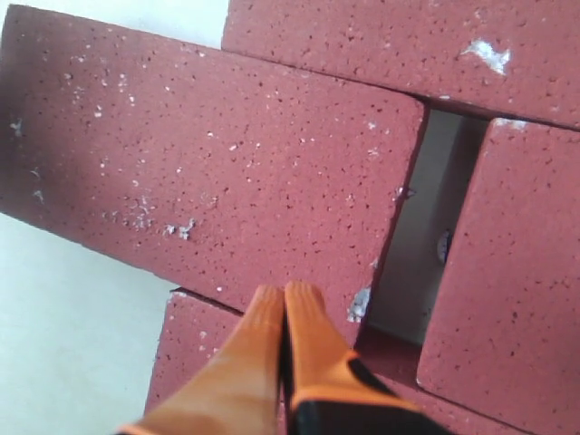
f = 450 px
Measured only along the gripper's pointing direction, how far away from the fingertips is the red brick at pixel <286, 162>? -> 9.9 centimeters
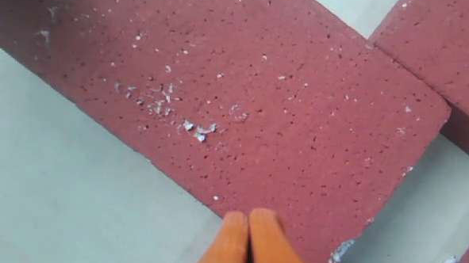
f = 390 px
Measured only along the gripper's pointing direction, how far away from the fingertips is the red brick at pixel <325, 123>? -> 9.0 centimeters
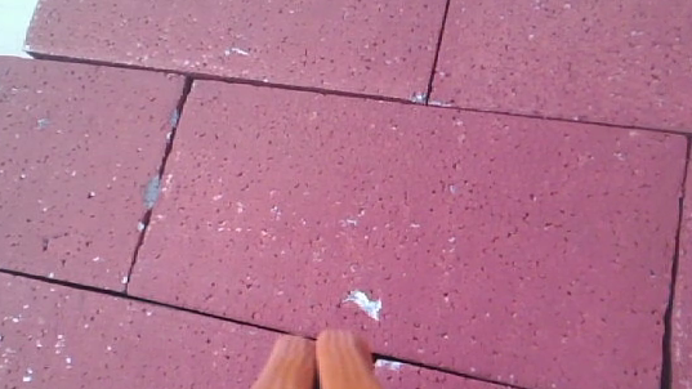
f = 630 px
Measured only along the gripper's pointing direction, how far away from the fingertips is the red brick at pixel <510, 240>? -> 15.2 centimeters
